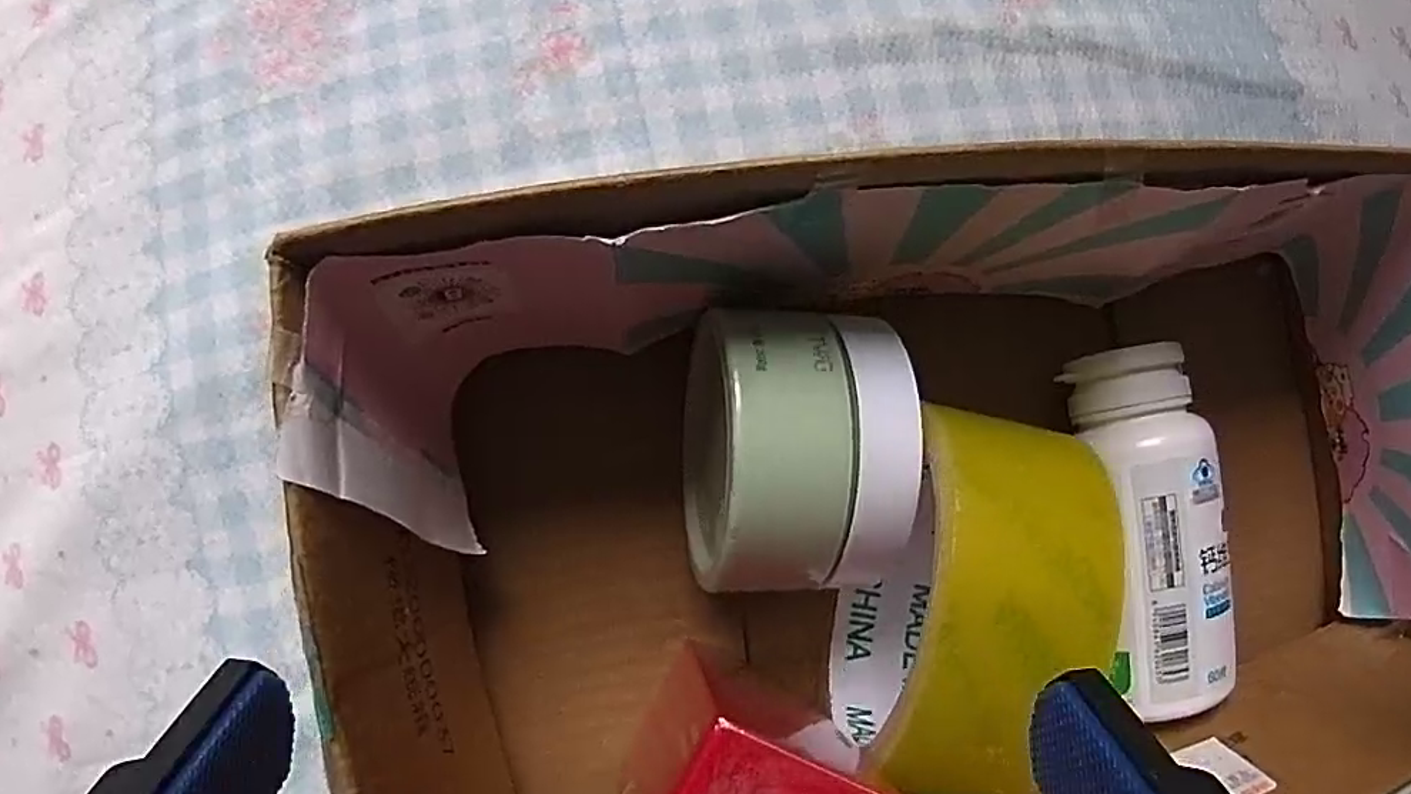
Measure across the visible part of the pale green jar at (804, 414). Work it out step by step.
Actual size ≈ 6.3 cm
Opposite edges: (804, 313), (804, 590)
Size in pixels = 590 − 313 = 277 px
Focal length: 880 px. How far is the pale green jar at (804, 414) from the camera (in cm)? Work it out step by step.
Depth = focal length × actual size / size in pixels = 880 × 6.3 / 277 = 20.0 cm
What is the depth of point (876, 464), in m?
0.185
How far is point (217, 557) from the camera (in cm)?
24.1
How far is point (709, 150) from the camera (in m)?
0.256
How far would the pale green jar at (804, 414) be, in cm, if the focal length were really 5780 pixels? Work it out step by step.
Depth = focal length × actual size / size in pixels = 5780 × 6.3 / 277 = 131.5 cm
